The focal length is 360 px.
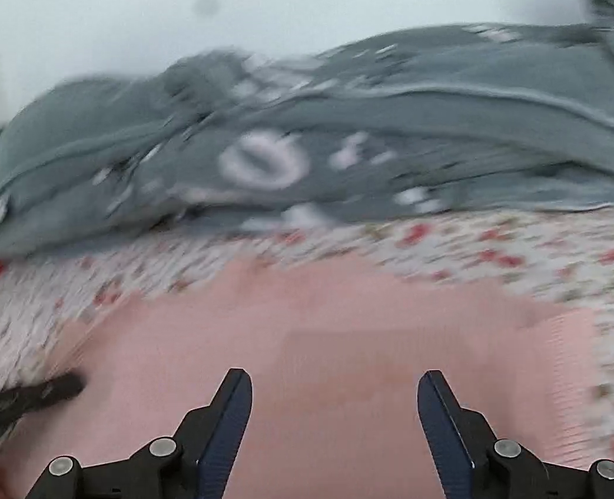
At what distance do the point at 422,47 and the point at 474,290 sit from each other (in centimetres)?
40.2

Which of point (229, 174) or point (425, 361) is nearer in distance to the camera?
point (425, 361)

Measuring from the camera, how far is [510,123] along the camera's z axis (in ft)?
1.001

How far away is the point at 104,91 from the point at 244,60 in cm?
25.5

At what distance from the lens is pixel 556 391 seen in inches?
6.03

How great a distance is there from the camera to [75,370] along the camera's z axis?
9.97 inches

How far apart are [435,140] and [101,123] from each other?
481 millimetres

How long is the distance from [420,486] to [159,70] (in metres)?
0.868

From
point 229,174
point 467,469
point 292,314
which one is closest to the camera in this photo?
point 467,469

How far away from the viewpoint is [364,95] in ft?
1.203

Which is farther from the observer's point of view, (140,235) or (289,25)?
(289,25)

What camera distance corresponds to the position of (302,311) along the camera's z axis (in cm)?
26.4

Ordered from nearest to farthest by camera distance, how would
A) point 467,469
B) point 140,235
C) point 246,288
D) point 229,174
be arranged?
point 467,469 < point 246,288 < point 229,174 < point 140,235

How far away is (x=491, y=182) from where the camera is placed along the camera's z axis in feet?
1.132

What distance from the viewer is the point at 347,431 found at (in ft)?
0.559

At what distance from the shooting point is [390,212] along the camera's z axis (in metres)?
0.375

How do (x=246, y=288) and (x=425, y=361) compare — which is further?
(x=246, y=288)

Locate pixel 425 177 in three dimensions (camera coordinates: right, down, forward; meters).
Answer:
(0.124, -0.078, 0.364)

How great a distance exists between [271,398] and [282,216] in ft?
0.817

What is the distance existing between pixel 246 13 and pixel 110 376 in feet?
2.260

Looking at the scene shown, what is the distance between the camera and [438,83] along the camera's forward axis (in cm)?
33.1

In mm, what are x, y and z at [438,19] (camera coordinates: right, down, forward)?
(233, -438, 550)

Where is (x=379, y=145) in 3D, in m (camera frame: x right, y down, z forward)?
(0.074, -0.110, 0.365)
